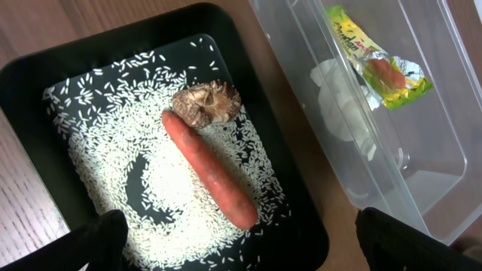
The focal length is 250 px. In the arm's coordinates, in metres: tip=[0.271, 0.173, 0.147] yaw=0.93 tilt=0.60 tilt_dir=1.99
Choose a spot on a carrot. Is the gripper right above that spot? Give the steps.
Carrot: pixel (209, 171)
Going straight down, the gripper lands at: (192, 178)
Gap right in the image: about 0.013 m
Gap up in the image: about 0.010 m
Image right, in the arm's axes = (cos(yaw), sin(yaw)) = (cos(0.93), sin(0.93)) = (0.598, 0.802)
Image up, in the arm's axes = (-sin(yaw), cos(yaw)) = (-0.802, 0.598)
Move = gap right * image right + gap up * image up = 0.013 * (0.598, 0.802) + 0.010 * (-0.802, 0.598) = (0.000, 0.016) m
New position = tip + move = (0.271, 0.173) + (0.000, 0.016) = (0.271, 0.189) m
Length of the move = sqrt(0.000^2 + 0.016^2) = 0.016 m
Lined up (within 0.02 m)? 0.016 < 0.02, so yes
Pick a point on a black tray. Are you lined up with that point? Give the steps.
Black tray: pixel (30, 112)
Going straight down, the gripper lands at: (192, 178)
Gap right in the image: about -0.130 m
Gap up in the image: about 0.057 m
Image right, in the arm's axes = (cos(yaw), sin(yaw)) = (cos(0.93), sin(0.93)) = (0.598, 0.802)
Image up, in the arm's axes = (-sin(yaw), cos(yaw)) = (-0.802, 0.598)
Move = gap right * image right + gap up * image up = -0.130 * (0.598, 0.802) + 0.057 * (-0.802, 0.598) = (-0.123, -0.070) m
New position = tip + move = (0.271, 0.173) + (-0.123, -0.070) = (0.148, 0.103) m
Length of the move = sqrt((-0.123)^2 + (-0.070)^2) = 0.142 m
Lined up (within 0.02 m)? 0.142 >= 0.02, so no
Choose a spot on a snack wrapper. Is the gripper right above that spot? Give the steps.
Snack wrapper: pixel (376, 64)
Going straight down, the gripper lands at: (192, 178)
Gap right in the image: about 0.171 m
Gap up in the image: about 0.115 m
Image right, in the arm's axes = (cos(yaw), sin(yaw)) = (cos(0.93), sin(0.93)) = (0.598, 0.802)
Image up, in the arm's axes = (-sin(yaw), cos(yaw)) = (-0.802, 0.598)
Move = gap right * image right + gap up * image up = 0.171 * (0.598, 0.802) + 0.115 * (-0.802, 0.598) = (0.010, 0.206) m
New position = tip + move = (0.271, 0.173) + (0.010, 0.206) = (0.281, 0.379) m
Length of the move = sqrt(0.010^2 + 0.206^2) = 0.206 m
Lined up (within 0.02 m)? 0.206 >= 0.02, so no
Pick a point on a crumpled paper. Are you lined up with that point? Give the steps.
Crumpled paper: pixel (339, 105)
Going straight down, the gripper lands at: (192, 178)
Gap right in the image: about 0.116 m
Gap up in the image: about 0.067 m
Image right, in the arm's axes = (cos(yaw), sin(yaw)) = (cos(0.93), sin(0.93)) = (0.598, 0.802)
Image up, in the arm's axes = (-sin(yaw), cos(yaw)) = (-0.802, 0.598)
Move = gap right * image right + gap up * image up = 0.116 * (0.598, 0.802) + 0.067 * (-0.802, 0.598) = (0.016, 0.133) m
New position = tip + move = (0.271, 0.173) + (0.016, 0.133) = (0.287, 0.306) m
Length of the move = sqrt(0.016^2 + 0.133^2) = 0.134 m
Lined up (within 0.02 m)? 0.134 >= 0.02, so no
